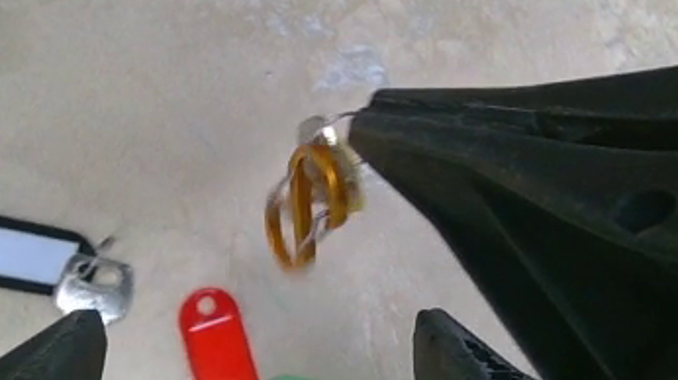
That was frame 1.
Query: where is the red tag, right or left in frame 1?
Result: Left.
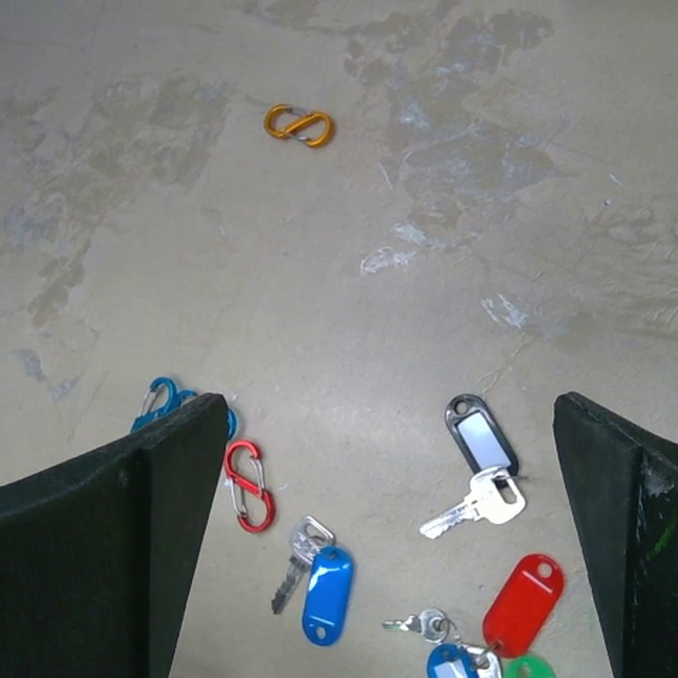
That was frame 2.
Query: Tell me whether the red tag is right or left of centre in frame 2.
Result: Right.
